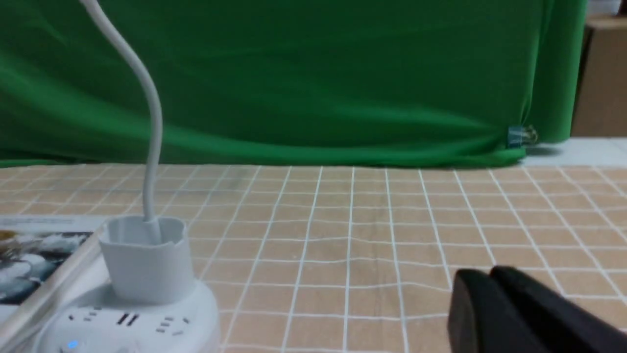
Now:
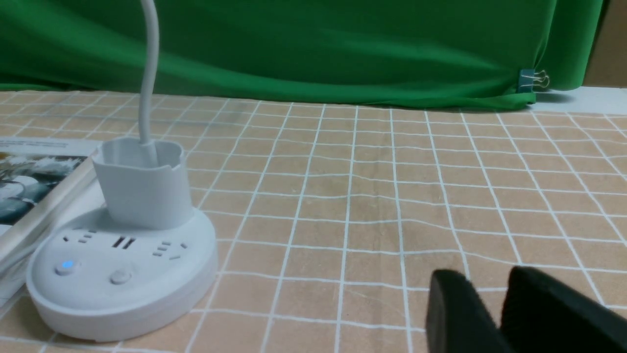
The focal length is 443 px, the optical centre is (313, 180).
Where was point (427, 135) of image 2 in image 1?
[422, 194]
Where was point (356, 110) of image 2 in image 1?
[353, 171]
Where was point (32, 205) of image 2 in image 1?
[39, 284]
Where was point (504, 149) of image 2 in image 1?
[499, 206]
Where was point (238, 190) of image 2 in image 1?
[239, 258]
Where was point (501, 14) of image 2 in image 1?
[484, 78]
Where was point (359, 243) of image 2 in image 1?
[360, 309]
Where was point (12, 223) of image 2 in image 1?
[19, 303]
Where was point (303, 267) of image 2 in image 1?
[305, 337]
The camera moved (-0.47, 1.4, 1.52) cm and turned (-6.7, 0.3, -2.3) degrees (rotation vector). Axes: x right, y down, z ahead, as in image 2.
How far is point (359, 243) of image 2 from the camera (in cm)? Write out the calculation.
Match in image 1: (360, 309)
Lens distortion: small
Corrected for the turn = (360, 309) rotated by (6.7, -0.3, 2.3) degrees = (352, 256)
Parallax in y = 256 - 243 = 13 px
Pixels from centre = 256 - 180 = 76 px
Depth = (focal length * move down - pixels from centre * move ahead) / parallax = (443 * 1.4 - 76 * 1.52) / 13 = (620.2 - 115.52) / 13 = 504.68 / 13 = 38.8 cm
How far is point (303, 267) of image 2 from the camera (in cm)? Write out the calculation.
Match in image 1: (305, 337)
Lens distortion: small
Corrected for the turn = (305, 337) rotated by (6.7, -0.3, 2.3) degrees = (298, 280)
Parallax in y = 280 - 267 = 13 px
Pixels from centre = 280 - 180 = 100 px
Depth = (focal length * move down - pixels from centre * move ahead) / parallax = (443 * 1.4 - 100 * 1.52) / 13 = (620.2 - 152) / 13 = 468.2 / 13 = 36.0 cm
